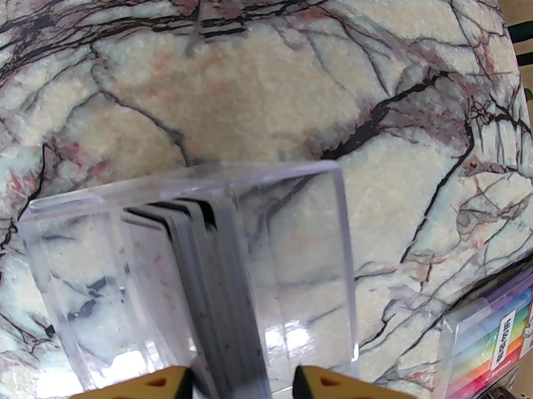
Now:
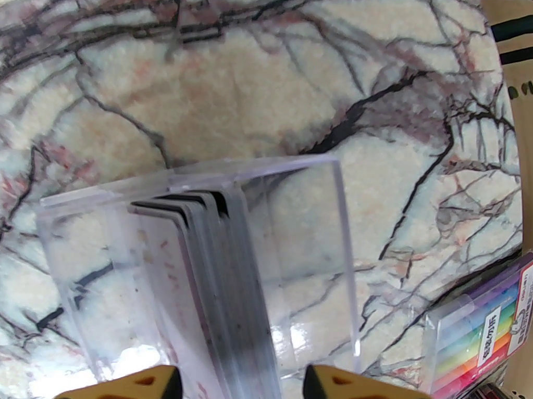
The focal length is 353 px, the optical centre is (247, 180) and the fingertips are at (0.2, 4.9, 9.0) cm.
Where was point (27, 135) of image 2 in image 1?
[38, 131]
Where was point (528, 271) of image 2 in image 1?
out of view
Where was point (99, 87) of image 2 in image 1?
[115, 81]
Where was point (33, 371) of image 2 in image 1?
[41, 377]
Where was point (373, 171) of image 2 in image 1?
[396, 173]
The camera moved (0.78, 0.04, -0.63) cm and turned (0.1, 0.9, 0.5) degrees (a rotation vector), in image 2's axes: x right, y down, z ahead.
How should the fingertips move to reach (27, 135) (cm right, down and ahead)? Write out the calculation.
Same point in image 1: (38, 131)
Lens distortion: small
Without the rotation = (38, 131) rotated by (-0.1, -0.9, -0.5) degrees = (30, 133)
Disparity in x = 30 - 27 = 3 px, too small to triangulate
Depth: about 14.0 cm
Right of the camera: about -10.4 cm
Down from the camera: about -2.1 cm
Offset = (right, down, depth) - fingertips = (-10.4, -2.1, 14.0) - (0.2, 4.9, 9.0) = (-10.6, -7.0, 5.0) cm
Between the fingers? no
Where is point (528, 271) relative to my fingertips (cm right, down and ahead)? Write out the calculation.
Same point in image 1: out of view, so can't triangulate
Depth: about 19.9 cm
Right of the camera: about 22.5 cm
Down from the camera: about 7.3 cm
Offset = (right, down, depth) - fingertips = (22.5, 7.3, 19.9) - (0.2, 4.9, 9.0) = (22.3, 2.4, 10.9) cm
Between the fingers? no
